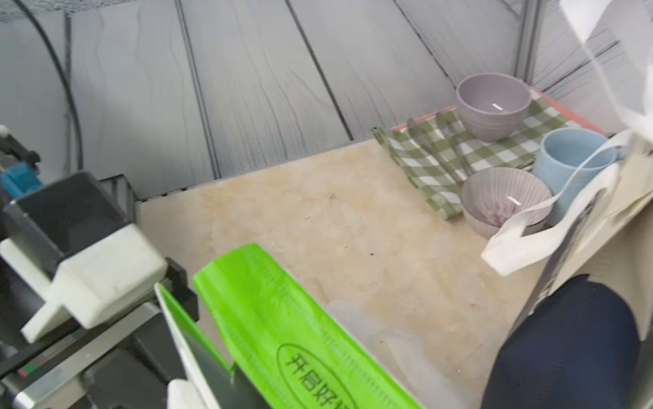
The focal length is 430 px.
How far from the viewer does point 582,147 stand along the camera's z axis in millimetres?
508

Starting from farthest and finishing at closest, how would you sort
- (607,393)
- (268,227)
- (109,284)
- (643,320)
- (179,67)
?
1. (179,67)
2. (268,227)
3. (607,393)
4. (643,320)
5. (109,284)

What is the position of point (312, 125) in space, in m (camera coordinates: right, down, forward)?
(-0.015, -0.112, 0.743)

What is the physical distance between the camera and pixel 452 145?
0.642 meters

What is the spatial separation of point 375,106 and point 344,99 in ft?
0.191

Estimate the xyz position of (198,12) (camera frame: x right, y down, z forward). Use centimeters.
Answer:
(-15.2, -21.7, 62.9)

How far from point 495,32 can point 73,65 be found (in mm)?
612

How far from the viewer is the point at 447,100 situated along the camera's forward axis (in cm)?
78.2

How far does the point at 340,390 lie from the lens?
0.430 feet

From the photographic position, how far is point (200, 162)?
2.391 ft

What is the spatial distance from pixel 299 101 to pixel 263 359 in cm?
60.8

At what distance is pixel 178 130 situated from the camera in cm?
69.6

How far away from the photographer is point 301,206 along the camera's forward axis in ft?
2.002

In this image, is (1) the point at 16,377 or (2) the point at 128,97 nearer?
(1) the point at 16,377

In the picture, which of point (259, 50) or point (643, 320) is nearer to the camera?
point (643, 320)

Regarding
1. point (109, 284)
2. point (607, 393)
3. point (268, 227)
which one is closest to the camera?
point (109, 284)

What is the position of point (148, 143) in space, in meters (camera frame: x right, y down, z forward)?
(-0.246, -0.072, 0.693)

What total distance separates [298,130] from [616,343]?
581 mm

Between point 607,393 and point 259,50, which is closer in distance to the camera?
point 607,393

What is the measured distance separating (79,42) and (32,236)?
0.509 m

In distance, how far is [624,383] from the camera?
24.0 centimetres

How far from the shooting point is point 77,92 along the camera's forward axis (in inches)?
25.25

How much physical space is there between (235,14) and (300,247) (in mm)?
299
